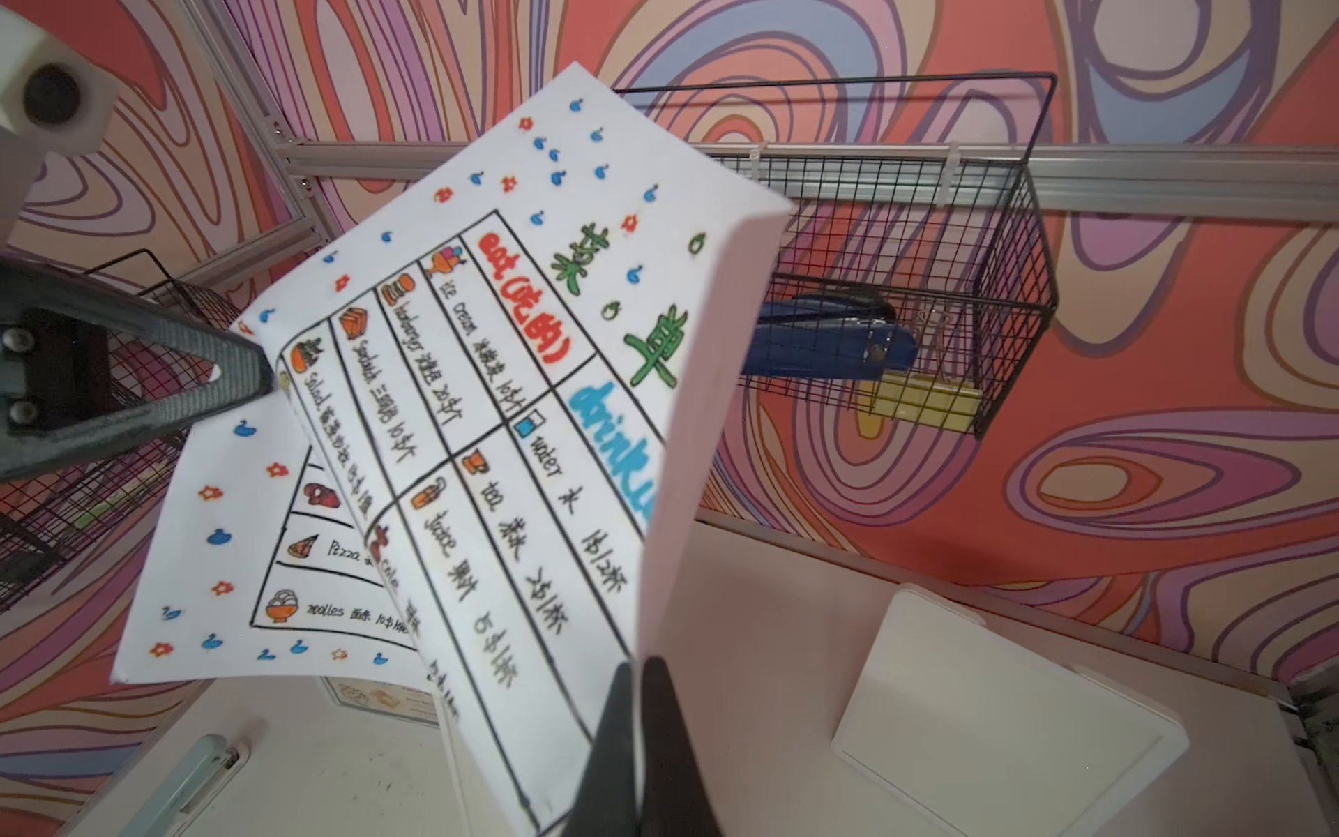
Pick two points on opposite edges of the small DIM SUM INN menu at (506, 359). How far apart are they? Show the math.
Actual size ≈ 25.0 cm
Edge pixels: (347, 675), (633, 109)
Apparent size = √((633 − 347)² + (675 − 109)²) = 634 px
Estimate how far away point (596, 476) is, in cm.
12.6
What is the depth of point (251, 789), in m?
0.508
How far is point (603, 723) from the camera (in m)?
0.076
